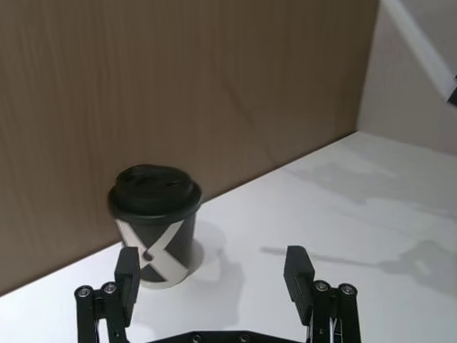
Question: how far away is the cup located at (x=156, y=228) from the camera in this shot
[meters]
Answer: 0.322m

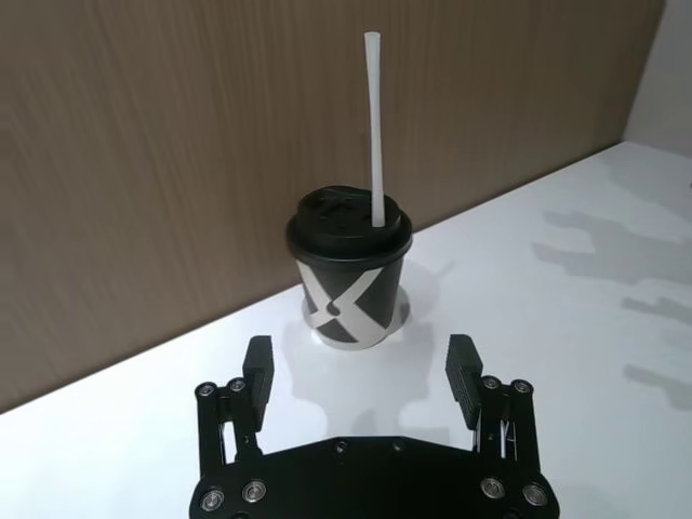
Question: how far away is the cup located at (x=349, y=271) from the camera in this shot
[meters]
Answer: 0.265m

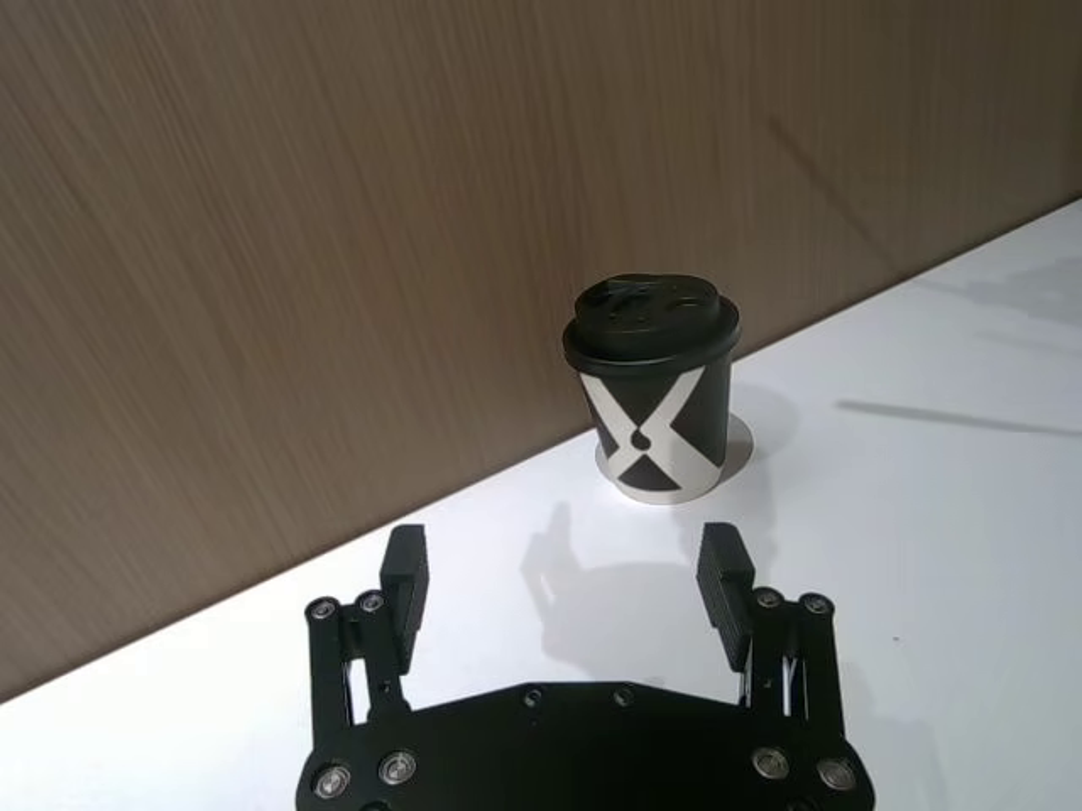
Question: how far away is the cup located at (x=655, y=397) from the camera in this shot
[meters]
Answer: 0.314m

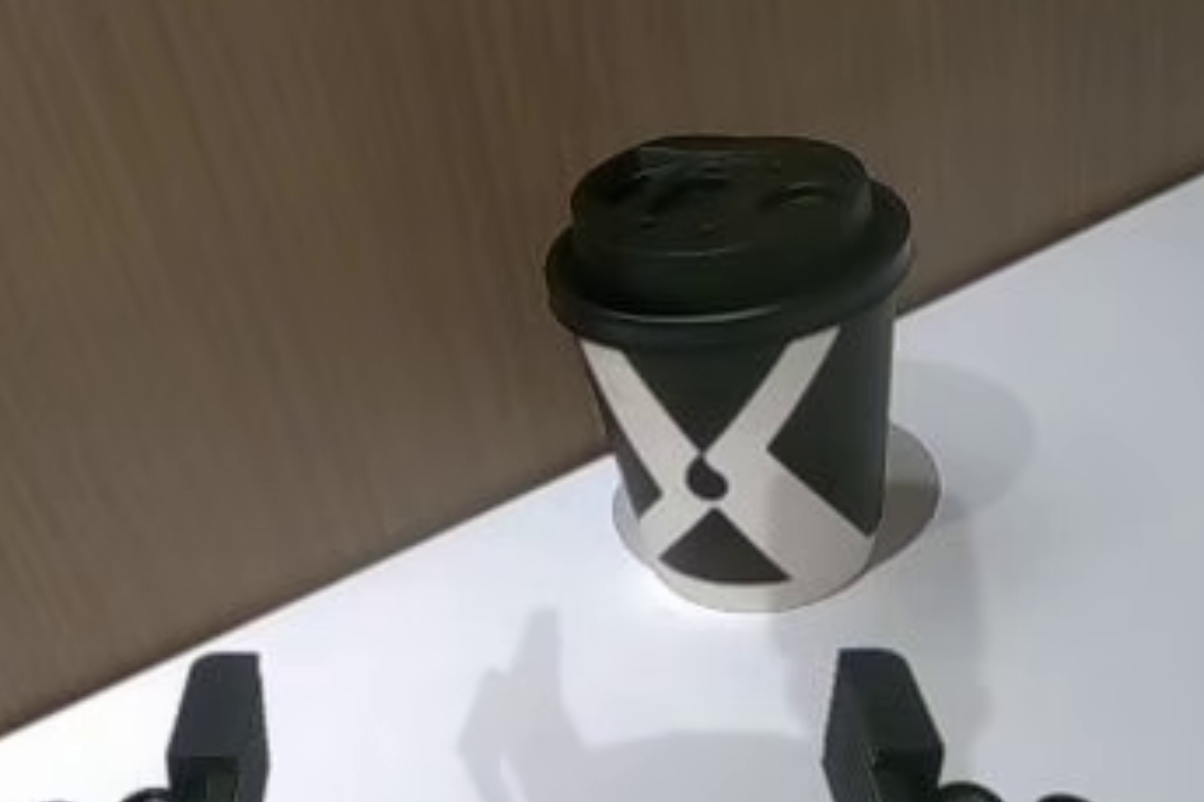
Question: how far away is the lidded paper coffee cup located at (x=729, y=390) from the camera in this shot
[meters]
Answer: 0.314m

